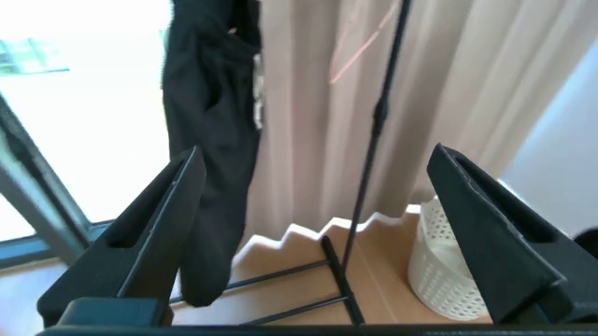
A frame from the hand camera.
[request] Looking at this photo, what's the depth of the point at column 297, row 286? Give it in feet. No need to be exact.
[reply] around 4 ft
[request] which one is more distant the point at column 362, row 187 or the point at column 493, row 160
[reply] the point at column 493, row 160
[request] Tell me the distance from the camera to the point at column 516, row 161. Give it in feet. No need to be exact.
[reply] around 5 ft
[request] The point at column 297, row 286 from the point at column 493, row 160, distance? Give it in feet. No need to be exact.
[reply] around 4 ft
